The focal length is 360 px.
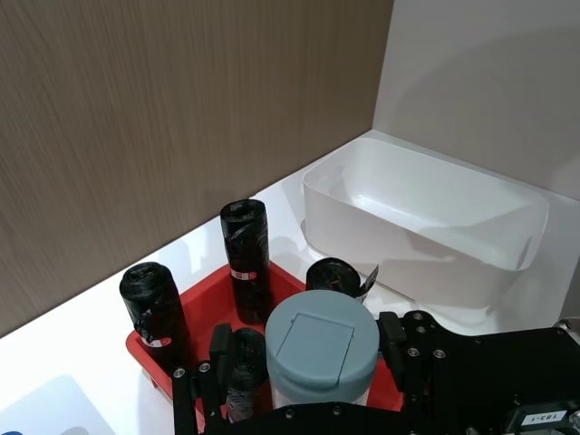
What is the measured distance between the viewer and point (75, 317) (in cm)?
45.1

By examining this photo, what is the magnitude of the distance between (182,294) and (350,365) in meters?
0.280

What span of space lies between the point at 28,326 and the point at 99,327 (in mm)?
87

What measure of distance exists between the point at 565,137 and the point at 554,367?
633 millimetres

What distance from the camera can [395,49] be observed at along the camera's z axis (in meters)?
0.789

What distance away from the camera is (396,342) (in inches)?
6.45

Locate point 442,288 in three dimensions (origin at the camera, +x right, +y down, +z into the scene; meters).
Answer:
(0.180, 0.091, 0.424)

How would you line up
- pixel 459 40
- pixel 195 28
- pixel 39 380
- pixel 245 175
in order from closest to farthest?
pixel 39 380
pixel 195 28
pixel 245 175
pixel 459 40

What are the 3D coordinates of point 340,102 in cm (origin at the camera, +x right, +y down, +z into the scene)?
(10.3, -23.4, 76.3)

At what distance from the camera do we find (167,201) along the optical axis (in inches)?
20.74

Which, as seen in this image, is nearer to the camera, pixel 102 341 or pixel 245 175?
pixel 102 341

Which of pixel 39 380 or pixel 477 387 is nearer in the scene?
pixel 477 387

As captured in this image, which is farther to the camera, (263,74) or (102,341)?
(263,74)

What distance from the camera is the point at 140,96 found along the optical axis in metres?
0.428

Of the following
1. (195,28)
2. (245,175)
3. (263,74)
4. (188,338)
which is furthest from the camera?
(245,175)

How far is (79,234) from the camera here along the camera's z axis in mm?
443

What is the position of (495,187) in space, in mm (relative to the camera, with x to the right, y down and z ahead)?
(295, -36, 514)

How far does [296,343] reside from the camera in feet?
0.521

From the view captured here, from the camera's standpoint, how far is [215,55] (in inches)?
18.93

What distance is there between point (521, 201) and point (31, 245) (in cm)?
63.0

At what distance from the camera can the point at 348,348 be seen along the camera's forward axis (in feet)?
0.516

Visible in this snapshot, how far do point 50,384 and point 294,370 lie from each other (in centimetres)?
37.1

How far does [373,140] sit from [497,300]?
0.315 meters
